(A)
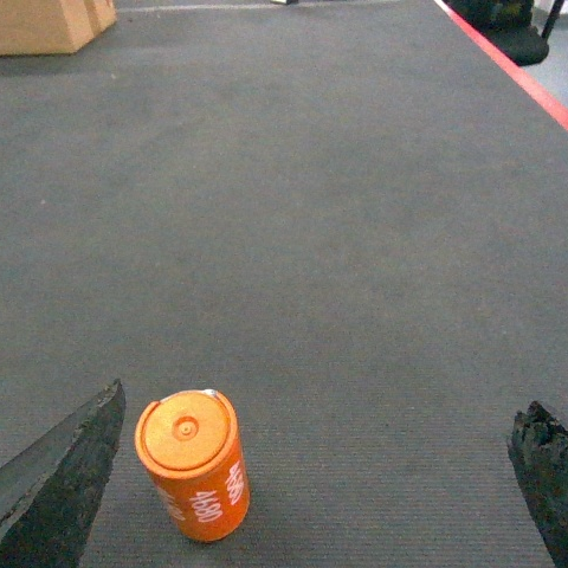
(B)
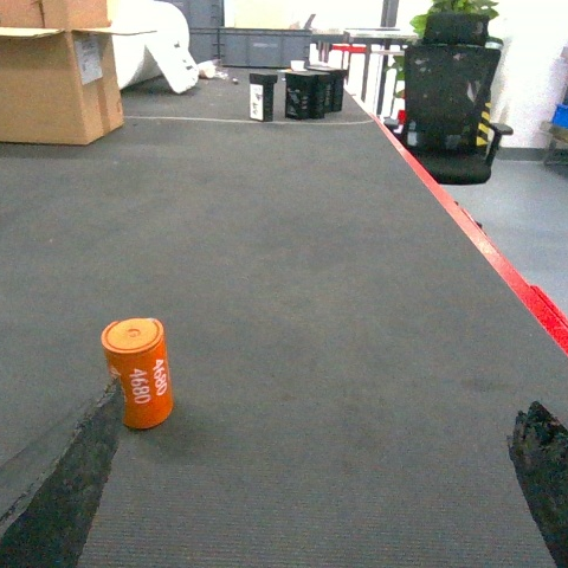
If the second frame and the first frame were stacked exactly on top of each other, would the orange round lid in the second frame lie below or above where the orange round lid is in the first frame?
Above.
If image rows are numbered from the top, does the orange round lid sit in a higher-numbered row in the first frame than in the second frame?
Yes.
